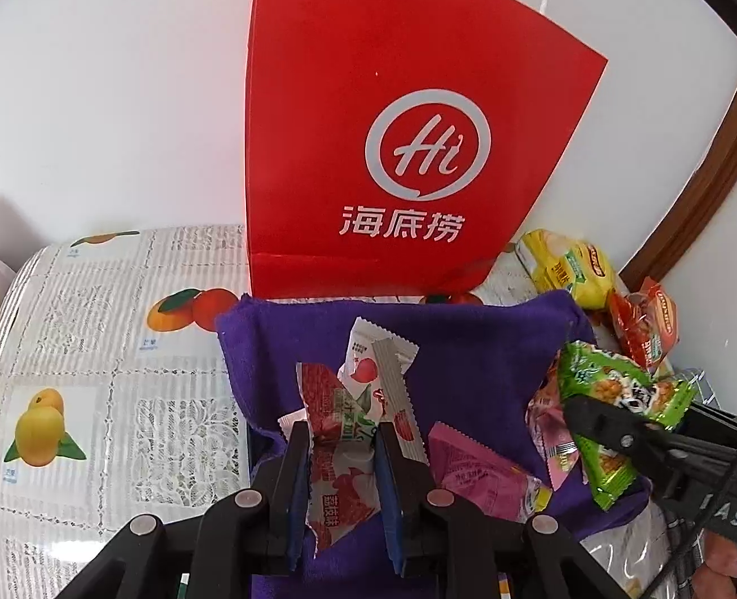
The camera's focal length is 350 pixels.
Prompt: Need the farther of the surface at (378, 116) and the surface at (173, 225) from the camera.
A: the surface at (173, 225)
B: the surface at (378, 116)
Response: A

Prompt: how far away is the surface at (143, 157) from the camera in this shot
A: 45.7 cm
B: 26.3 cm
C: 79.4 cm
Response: B

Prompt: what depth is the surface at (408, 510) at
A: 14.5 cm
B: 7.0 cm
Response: B

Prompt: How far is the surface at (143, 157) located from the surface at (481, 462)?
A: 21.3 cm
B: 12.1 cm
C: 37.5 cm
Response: C

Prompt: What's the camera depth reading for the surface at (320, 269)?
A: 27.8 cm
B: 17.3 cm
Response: A

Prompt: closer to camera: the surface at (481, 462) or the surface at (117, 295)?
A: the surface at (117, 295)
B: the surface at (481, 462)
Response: B

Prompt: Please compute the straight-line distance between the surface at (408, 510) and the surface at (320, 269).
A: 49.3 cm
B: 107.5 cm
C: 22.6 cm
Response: C

